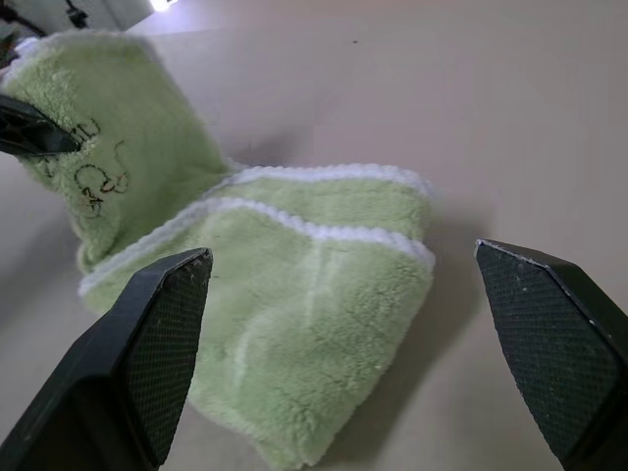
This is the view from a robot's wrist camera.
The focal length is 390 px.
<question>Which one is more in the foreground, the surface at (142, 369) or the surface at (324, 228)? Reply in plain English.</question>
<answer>That would be the surface at (142, 369).</answer>
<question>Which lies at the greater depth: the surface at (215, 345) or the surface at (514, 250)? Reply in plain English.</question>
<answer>The surface at (215, 345).</answer>
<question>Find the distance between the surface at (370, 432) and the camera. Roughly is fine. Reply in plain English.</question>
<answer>I'd say 130 mm.</answer>
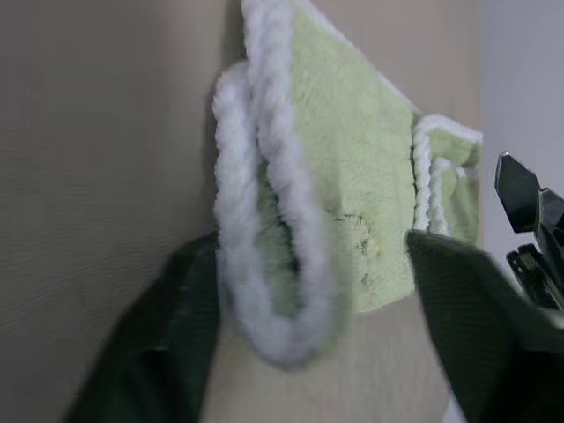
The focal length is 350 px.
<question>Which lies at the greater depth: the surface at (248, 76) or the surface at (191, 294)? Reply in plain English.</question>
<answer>The surface at (248, 76).</answer>
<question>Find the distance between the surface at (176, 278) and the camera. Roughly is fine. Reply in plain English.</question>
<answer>I'd say 71 mm.</answer>
